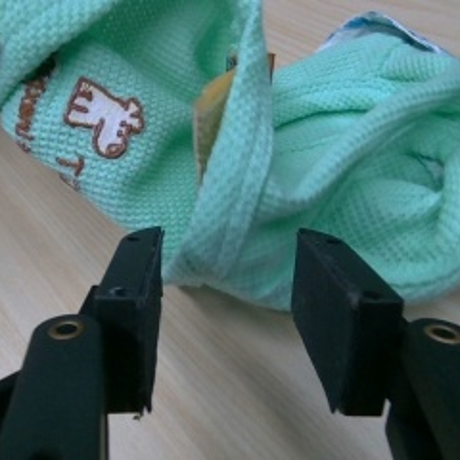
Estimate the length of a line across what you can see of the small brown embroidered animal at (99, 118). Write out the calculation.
Actual span: about 2.2 cm
Opposite edges: (68, 106), (134, 133)
Apparent span = sqrt((134 - 68)^2 + (133 - 106)^2) = 71 px
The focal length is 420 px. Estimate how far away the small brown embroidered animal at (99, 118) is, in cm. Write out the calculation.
Distance from the camera = focal length * actual span / apparent span = 420 * 2.2 / 71 = 13.0 cm
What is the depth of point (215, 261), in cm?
9.6
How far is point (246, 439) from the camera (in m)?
0.128
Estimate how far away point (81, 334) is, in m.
0.064
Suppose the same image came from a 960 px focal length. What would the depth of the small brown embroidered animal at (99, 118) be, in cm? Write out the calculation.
Distance from the camera = focal length * actual span / apparent span = 960 * 2.2 / 71 = 29.7 cm
